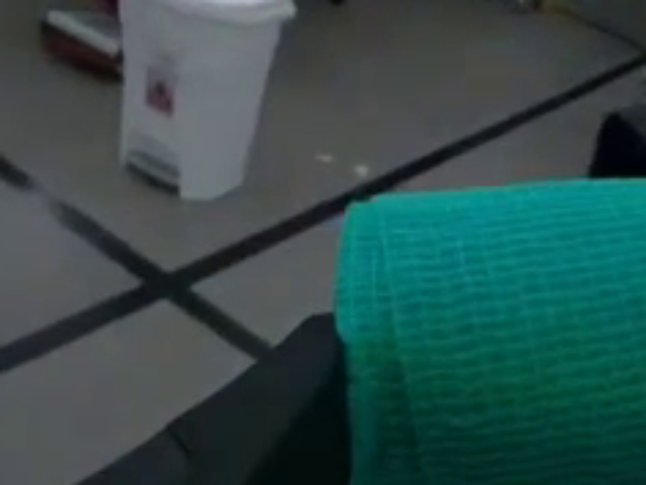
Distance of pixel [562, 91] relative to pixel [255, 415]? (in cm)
406.8 cm.
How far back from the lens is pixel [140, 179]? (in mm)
2652 mm.
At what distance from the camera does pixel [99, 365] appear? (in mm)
2004 mm.
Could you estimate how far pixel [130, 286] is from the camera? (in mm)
2250 mm.
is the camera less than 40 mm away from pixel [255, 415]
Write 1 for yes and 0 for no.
0
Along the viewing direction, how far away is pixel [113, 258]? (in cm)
232.4 cm.
